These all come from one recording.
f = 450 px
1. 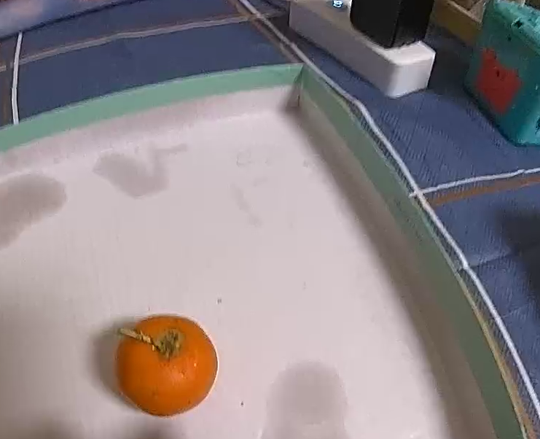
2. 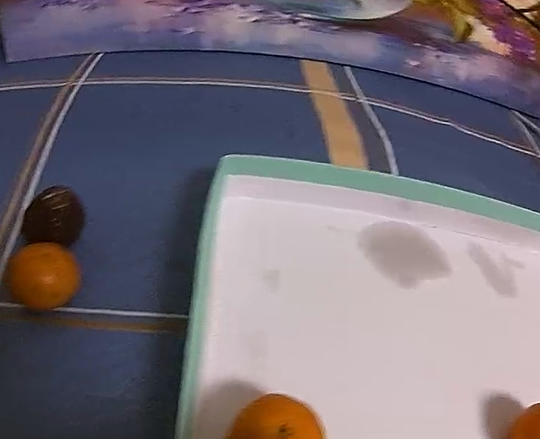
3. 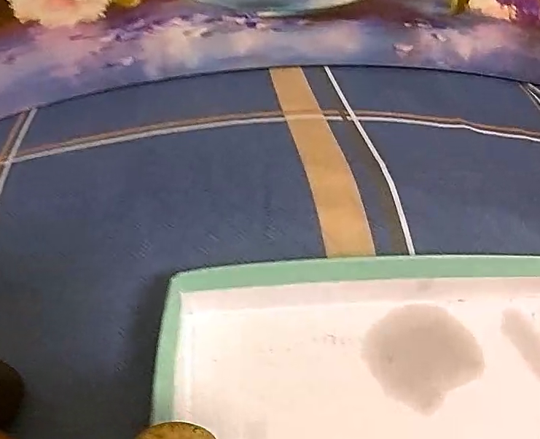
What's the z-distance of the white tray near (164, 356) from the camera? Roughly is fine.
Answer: 159 millimeters
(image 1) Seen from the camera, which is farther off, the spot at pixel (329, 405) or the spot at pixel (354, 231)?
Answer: The spot at pixel (354, 231)
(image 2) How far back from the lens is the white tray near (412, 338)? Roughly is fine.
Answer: 219 millimeters
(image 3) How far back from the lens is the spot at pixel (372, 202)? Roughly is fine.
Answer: 241 millimeters
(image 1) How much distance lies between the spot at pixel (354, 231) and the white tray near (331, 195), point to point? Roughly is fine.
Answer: 24 millimeters
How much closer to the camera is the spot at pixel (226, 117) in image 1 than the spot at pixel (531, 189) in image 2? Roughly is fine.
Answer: 91 millimeters
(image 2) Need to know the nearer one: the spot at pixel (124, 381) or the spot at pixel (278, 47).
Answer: The spot at pixel (124, 381)
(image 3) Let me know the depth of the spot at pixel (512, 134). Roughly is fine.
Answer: 308 millimeters
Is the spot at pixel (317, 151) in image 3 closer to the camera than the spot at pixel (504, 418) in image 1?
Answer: Nope
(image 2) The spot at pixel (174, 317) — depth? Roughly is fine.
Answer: 209 millimeters
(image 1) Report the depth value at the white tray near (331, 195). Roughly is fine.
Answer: 225 millimeters
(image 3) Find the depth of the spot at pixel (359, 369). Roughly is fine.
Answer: 184 millimeters
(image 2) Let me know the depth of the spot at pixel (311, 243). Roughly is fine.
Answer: 252 millimeters
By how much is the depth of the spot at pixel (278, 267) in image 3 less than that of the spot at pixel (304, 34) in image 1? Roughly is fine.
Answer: 154 millimeters
